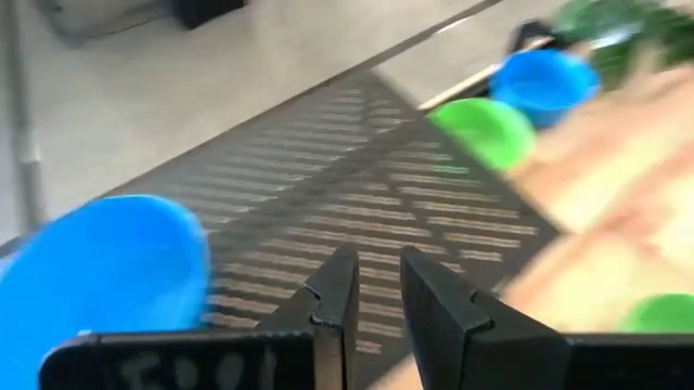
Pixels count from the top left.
Input: if the hand moves 20 centimeters straight ahead, does it still fall short of the green bowl at (485, 125)
Output: Yes.
Input: In which lateral direction, left or right, does the green bowl at (485, 125) sit relative to the gripper?
Output: Right.
